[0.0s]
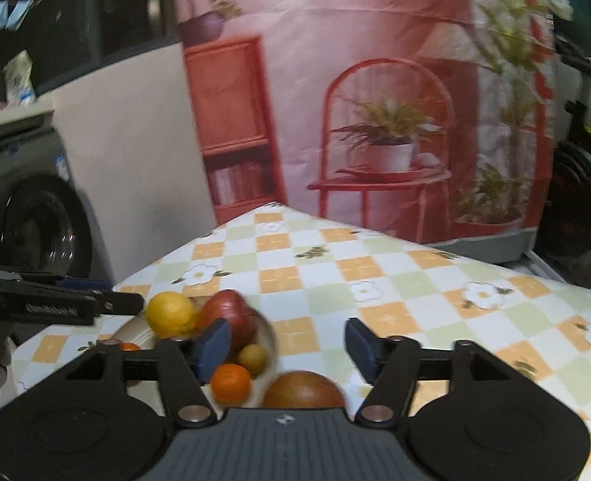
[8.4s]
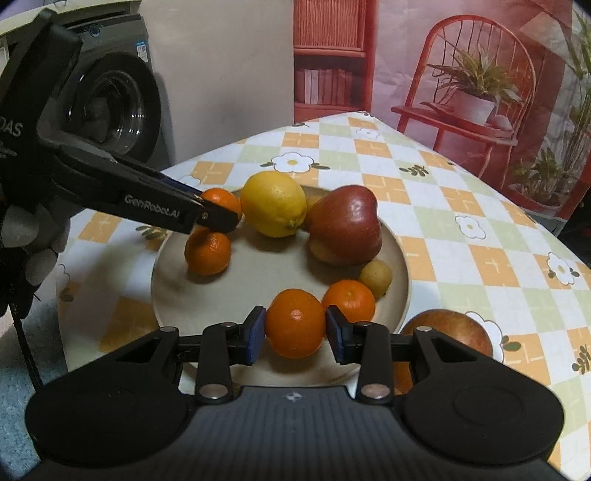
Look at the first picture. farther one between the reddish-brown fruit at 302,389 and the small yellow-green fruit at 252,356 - the small yellow-green fruit
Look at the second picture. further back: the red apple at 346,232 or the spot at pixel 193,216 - the red apple at 346,232
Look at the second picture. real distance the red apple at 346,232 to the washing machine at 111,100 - 1.082 metres
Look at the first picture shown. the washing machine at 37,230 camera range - 0.879 metres
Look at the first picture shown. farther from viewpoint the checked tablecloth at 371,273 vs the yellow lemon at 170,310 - the checked tablecloth
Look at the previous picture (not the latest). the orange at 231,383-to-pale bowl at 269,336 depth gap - 0.055 metres
